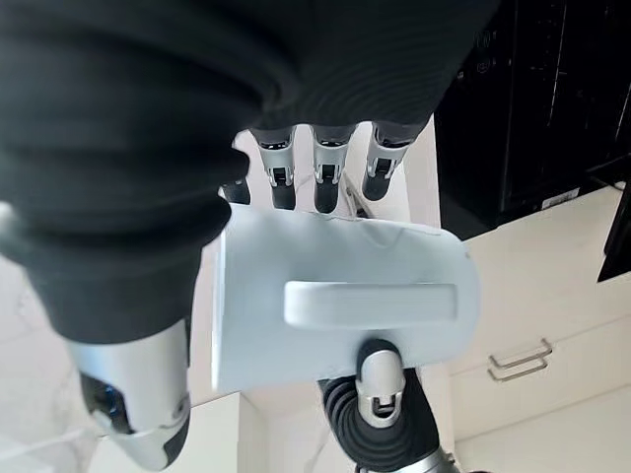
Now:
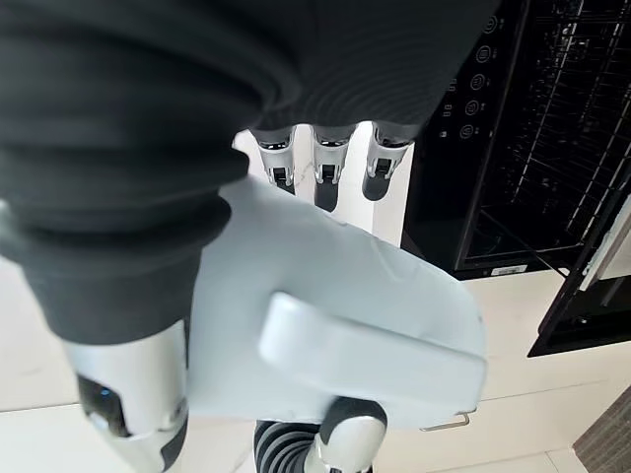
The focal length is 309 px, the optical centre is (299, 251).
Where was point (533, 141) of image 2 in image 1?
[558, 54]
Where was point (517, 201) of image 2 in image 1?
[554, 124]
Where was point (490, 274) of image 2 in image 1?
[540, 207]
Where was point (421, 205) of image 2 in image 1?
[450, 154]
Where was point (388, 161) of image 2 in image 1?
on the gripper
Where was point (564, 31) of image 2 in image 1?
out of view
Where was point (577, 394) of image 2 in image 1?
out of view
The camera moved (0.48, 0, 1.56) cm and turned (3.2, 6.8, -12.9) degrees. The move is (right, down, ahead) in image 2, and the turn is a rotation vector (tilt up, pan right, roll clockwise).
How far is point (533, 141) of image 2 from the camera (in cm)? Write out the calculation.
In image 1: (558, 54)
Lens distortion: small
Corrected for the turn = (558, 54) rotated by (-3.2, -6.8, 12.9) degrees = (526, 144)
Disparity in x = 526 - 533 = -7 px, too small to triangulate
Depth by eye ≈ 42.9 cm
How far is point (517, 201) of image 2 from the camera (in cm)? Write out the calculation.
In image 1: (554, 124)
Lens distortion: small
Corrected for the turn = (554, 124) rotated by (-3.2, -6.8, 12.9) degrees = (512, 203)
Disparity in x = 512 - 517 = -5 px, too small to triangulate
Depth by eye ≈ 48.8 cm
